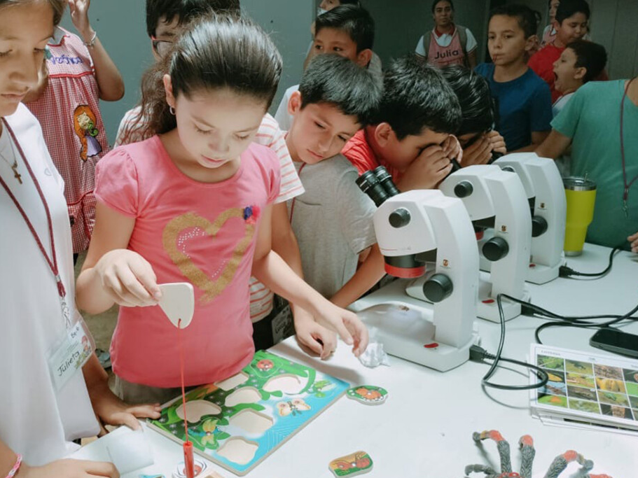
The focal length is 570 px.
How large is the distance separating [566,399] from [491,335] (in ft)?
1.04

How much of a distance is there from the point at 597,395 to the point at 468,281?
0.34m

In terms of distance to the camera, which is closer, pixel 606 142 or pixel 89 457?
pixel 89 457

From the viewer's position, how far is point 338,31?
8.14ft

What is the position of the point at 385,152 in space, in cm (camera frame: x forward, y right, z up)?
(168, 20, 26)

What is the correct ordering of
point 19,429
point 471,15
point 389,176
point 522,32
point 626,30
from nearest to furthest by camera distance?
1. point 19,429
2. point 389,176
3. point 522,32
4. point 626,30
5. point 471,15

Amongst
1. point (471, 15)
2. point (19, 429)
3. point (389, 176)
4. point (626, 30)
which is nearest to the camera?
point (19, 429)

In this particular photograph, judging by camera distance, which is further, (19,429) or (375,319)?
(375,319)

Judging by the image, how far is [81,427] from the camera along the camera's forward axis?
105cm

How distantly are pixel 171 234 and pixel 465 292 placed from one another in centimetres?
67

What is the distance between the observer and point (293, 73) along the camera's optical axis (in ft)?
15.7

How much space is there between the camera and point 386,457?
1014 mm

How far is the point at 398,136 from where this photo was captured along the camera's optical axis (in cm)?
162

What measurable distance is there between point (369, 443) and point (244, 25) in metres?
0.79

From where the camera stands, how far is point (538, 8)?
11.2 m

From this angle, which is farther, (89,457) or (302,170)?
(302,170)

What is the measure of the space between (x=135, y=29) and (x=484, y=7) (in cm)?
874

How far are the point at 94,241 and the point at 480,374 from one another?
0.87 metres

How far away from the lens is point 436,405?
3.84ft

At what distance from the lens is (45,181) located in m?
0.93

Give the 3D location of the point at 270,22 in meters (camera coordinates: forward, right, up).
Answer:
(4.59, -0.40, 1.78)

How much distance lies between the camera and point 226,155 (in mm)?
986

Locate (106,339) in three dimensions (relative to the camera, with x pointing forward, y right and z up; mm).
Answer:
(2921, -1084, -509)
